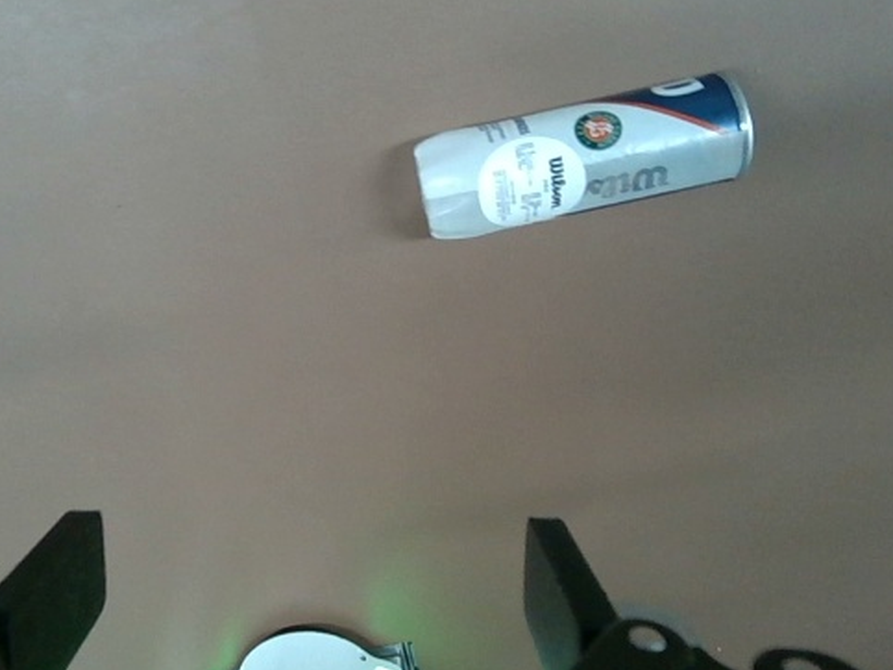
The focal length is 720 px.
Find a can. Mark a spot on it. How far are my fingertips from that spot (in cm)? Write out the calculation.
Where the fingertips would meet: pixel (315, 558), depth ≈ 16.4 cm
Can: pixel (677, 136), depth ≈ 45.5 cm
Ahead = object depth - fingertip depth = 45.5 - 16.4 = 29.1 cm
Right of the fingertips ≈ 21.3 cm
Down from the fingertips ≈ -15.9 cm
Straight-line distance = sqrt(ahead^2 + right^2 + down^2) = sqrt(29.1^2 + 21.3^2 + (-15.9)^2) = 39.4 cm
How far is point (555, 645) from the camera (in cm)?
12.6
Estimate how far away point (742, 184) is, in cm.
53.8
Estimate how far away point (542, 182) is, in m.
0.467
